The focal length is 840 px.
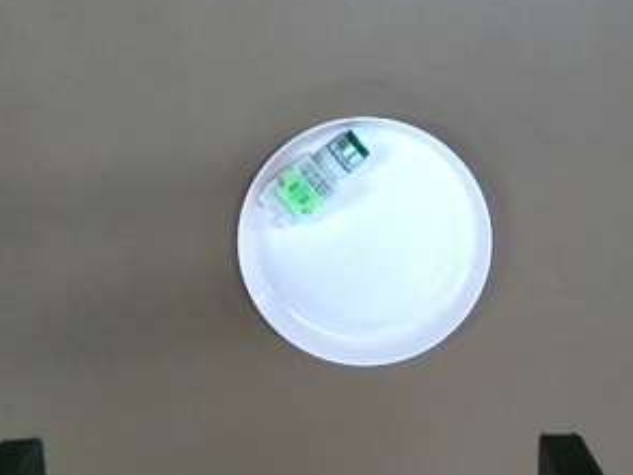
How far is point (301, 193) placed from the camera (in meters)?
0.59

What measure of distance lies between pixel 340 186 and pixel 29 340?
268 mm

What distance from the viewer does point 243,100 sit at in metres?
0.61

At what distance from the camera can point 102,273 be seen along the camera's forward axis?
2.118 ft

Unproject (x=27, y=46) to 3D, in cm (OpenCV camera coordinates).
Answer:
(-21.2, -14.1, 60.9)

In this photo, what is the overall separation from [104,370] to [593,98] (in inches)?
16.59

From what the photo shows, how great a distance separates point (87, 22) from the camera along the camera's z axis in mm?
603

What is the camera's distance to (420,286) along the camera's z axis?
0.63 meters

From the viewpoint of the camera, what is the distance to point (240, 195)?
625mm

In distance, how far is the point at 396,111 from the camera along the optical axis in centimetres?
60.4

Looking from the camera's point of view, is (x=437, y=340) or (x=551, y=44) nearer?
(x=551, y=44)

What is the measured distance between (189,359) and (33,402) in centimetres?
12.8

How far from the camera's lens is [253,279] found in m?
0.62

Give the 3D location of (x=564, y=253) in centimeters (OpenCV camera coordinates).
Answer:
(18.5, 1.1, 62.1)

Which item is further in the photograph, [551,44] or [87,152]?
[87,152]

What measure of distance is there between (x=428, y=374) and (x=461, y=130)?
0.19 metres

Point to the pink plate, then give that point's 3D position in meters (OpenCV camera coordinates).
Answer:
(398, 286), at (0.062, 0.035, 0.630)

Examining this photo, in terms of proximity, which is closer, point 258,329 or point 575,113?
point 575,113
